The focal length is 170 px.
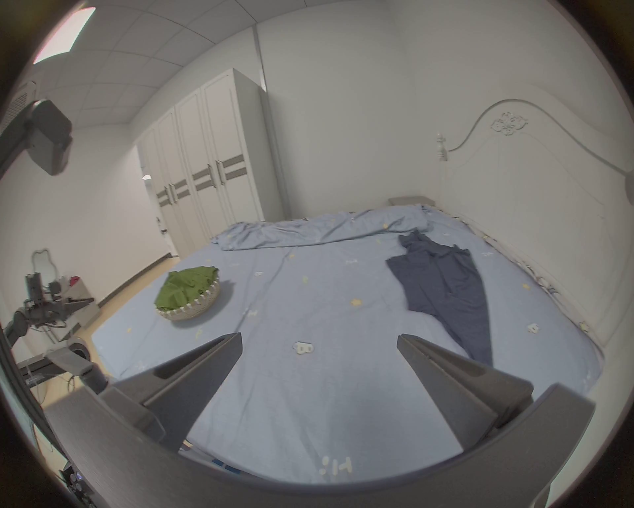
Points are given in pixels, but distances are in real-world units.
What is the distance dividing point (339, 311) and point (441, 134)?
4.588 ft

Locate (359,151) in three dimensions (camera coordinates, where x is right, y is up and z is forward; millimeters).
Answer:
(434, 1040, 1552)

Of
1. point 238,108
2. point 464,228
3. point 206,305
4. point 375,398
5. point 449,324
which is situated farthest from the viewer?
point 238,108

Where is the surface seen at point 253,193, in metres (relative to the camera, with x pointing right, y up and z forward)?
(-0.582, 0.549, 1.444)

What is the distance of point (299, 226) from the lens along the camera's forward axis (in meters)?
1.134

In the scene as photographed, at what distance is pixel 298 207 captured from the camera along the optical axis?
6.448ft

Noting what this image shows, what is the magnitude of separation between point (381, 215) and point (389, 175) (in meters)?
0.955

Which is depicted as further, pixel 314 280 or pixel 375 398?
pixel 314 280

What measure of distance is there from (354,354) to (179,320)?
0.603 meters

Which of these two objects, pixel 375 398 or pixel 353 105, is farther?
pixel 353 105

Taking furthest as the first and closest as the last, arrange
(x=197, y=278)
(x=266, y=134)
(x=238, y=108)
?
(x=266, y=134), (x=238, y=108), (x=197, y=278)

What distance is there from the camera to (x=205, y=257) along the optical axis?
1.059 meters

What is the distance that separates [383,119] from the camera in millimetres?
1353

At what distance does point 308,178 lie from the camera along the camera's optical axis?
1.778 meters

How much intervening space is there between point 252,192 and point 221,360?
5.246ft

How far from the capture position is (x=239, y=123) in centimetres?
115.7

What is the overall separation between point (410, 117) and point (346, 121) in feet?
2.164

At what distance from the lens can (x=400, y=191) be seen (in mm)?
1645

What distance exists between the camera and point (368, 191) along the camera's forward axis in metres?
1.723

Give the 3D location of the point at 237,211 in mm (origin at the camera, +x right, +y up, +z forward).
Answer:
(-781, 419, 1555)

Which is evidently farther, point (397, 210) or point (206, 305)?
point (397, 210)

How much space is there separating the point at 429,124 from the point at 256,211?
1.812 m

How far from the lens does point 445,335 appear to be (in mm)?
311
